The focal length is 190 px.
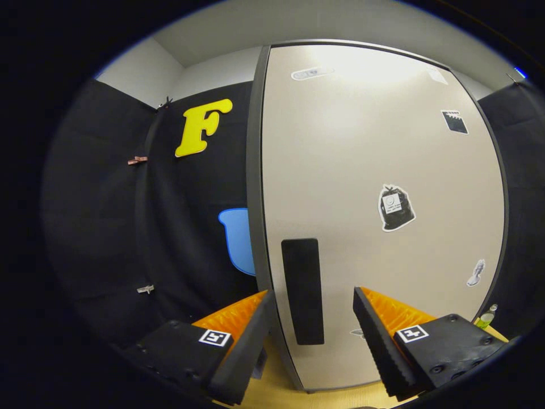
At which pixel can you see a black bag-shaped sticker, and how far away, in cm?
(395, 207), 15.3 cm

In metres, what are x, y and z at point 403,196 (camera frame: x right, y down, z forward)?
(0.128, -0.010, 0.152)

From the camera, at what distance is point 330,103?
17.4 centimetres

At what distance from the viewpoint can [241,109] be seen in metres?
0.691

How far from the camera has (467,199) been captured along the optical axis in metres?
0.128

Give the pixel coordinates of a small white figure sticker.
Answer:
[476,273]

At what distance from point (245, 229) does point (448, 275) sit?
54.8 cm

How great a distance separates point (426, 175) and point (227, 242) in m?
0.607

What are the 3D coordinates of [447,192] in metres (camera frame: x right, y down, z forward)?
(0.190, -0.018, 0.137)

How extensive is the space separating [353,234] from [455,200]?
0.447ft

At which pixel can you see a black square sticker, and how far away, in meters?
(455, 121), 0.131 meters

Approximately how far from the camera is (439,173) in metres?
0.141

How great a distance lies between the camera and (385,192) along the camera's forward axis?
0.514 feet

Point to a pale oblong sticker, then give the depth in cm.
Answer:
(311, 73), 18.2 cm

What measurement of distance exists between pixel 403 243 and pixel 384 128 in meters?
0.145

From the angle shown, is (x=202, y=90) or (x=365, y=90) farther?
(x=202, y=90)

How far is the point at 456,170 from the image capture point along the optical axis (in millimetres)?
134

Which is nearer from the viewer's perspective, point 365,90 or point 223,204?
point 365,90

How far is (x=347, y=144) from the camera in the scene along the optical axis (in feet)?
0.550

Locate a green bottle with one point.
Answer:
[487,316]

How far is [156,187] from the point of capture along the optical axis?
0.713m
